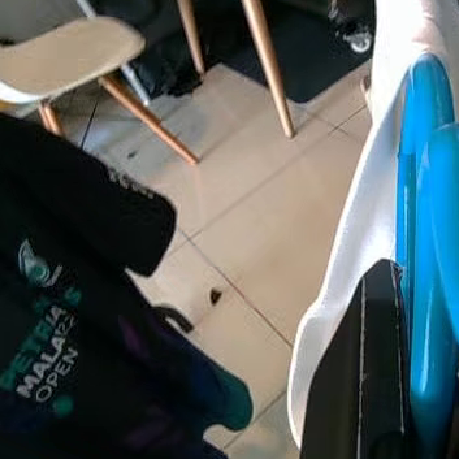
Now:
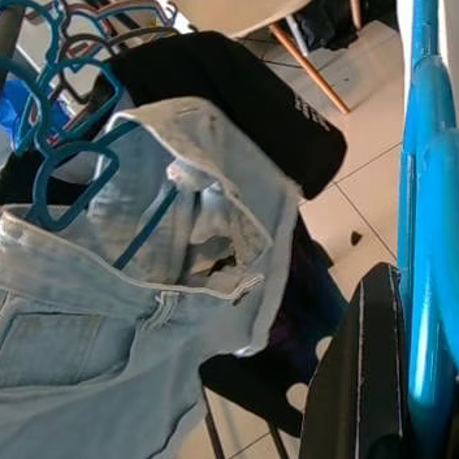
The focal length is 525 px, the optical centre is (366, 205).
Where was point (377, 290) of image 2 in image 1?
on the gripper
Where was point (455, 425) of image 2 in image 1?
on the gripper
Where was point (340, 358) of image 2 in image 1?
on the gripper
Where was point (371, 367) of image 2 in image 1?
on the gripper
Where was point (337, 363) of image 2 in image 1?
on the gripper
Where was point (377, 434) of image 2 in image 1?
on the gripper
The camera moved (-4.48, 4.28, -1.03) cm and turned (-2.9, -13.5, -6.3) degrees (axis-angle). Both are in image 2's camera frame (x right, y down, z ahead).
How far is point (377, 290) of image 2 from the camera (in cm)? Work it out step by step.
Match in image 1: it moves with the camera, so can't triangulate
Estimated depth ≈ 8.7 cm
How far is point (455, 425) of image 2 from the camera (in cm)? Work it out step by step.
Match in image 1: it moves with the camera, so can't triangulate
Estimated depth ≈ 6.7 cm
